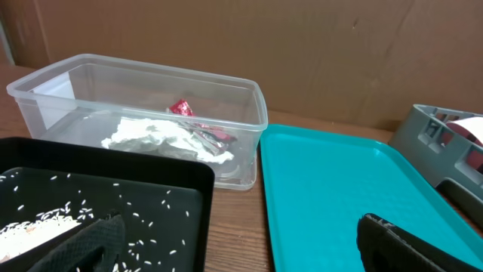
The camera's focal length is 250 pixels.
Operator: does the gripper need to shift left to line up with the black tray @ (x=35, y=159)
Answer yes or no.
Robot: Yes
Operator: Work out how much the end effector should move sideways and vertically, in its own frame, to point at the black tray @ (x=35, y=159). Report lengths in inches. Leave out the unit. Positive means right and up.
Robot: -10.3, -3.5
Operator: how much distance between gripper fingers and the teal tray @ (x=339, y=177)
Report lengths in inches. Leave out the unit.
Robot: 14.7
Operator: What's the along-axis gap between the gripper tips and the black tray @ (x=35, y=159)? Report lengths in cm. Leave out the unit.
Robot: 19.2
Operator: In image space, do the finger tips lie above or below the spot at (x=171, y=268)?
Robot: Above
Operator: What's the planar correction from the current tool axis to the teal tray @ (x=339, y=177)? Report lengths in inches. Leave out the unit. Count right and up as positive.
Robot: 6.7, -7.0
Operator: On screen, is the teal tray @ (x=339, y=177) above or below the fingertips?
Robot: Above
